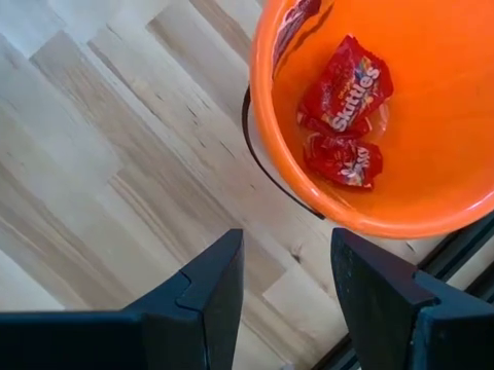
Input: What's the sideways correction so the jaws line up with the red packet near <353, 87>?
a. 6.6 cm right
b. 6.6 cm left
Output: a. 6.6 cm right
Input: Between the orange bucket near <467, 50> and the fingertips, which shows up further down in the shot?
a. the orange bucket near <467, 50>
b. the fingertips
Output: b. the fingertips
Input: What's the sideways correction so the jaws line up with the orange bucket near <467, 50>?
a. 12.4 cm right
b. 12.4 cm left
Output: a. 12.4 cm right
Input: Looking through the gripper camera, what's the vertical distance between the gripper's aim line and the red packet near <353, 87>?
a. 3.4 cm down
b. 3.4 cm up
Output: b. 3.4 cm up
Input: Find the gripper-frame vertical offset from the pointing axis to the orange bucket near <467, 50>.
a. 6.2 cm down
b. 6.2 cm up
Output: b. 6.2 cm up
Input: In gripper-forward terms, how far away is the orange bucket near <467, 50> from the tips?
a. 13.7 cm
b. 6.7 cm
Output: a. 13.7 cm
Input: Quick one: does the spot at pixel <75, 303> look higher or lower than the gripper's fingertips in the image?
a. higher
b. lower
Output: b. lower
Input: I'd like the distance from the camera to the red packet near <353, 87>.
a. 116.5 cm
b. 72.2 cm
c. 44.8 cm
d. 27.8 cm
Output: d. 27.8 cm
